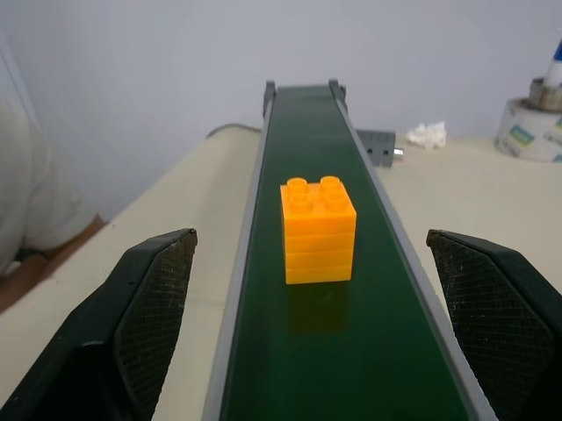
### Distance from camera to the spot at (457, 391): does it exceed 10 inches? (Y/N)
N

### For this image, determine the depth of the spot at (24, 226).
roughly 19.8 inches

### The block — depth? Answer "missing" if you can't see it.
roughly 5.1 inches

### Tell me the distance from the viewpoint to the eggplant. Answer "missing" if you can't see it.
missing

